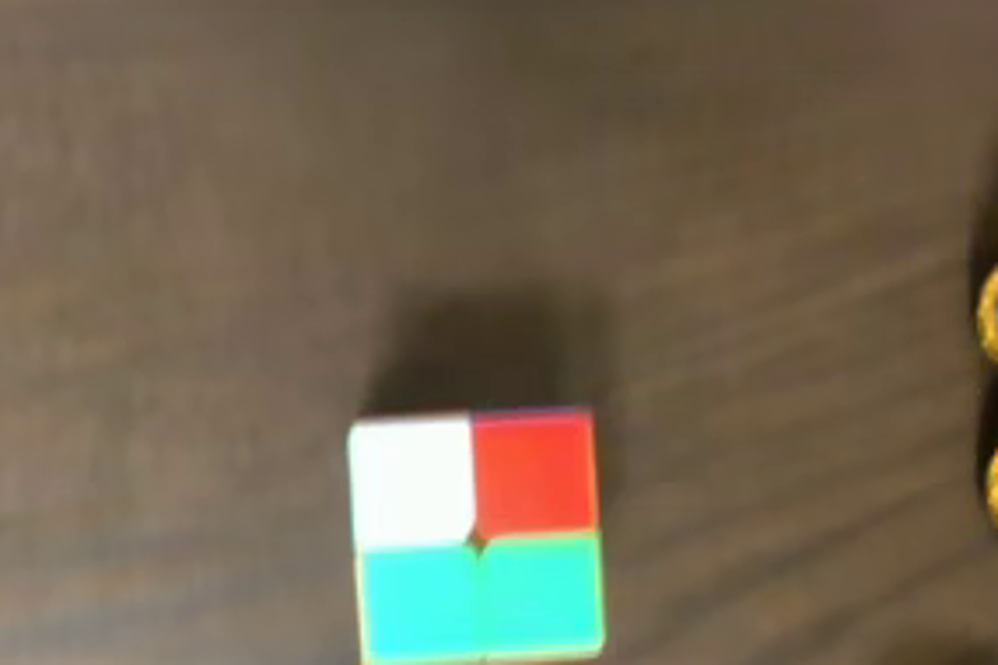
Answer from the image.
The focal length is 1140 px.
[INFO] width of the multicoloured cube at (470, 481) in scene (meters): 0.05
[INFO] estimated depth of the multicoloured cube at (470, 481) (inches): 9
